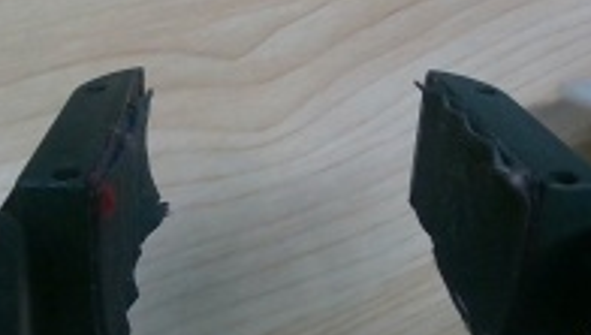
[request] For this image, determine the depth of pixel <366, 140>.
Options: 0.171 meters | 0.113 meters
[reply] 0.171 meters
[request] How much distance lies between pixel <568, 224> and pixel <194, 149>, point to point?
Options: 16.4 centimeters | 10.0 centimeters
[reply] 10.0 centimeters
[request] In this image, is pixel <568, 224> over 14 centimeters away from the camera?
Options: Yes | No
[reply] No
